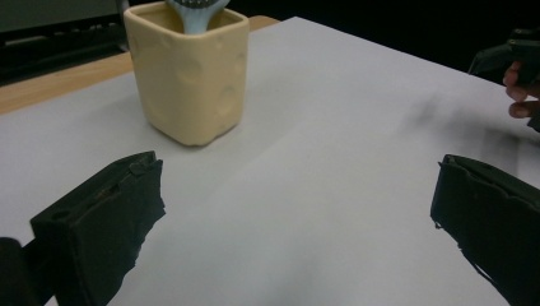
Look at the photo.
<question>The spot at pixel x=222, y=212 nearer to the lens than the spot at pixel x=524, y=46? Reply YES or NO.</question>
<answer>YES</answer>
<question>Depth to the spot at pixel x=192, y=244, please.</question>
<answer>7.9 inches</answer>
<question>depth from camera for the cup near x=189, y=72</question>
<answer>8.4 inches</answer>
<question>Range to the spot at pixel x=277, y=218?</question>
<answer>8.9 inches</answer>
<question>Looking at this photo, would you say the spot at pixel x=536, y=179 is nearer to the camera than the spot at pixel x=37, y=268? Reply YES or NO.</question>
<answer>NO</answer>
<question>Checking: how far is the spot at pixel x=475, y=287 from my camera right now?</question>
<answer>8.0 inches</answer>
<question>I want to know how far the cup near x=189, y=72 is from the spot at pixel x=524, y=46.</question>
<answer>13.3 inches</answer>
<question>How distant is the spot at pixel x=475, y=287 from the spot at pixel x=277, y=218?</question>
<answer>6.1 inches</answer>
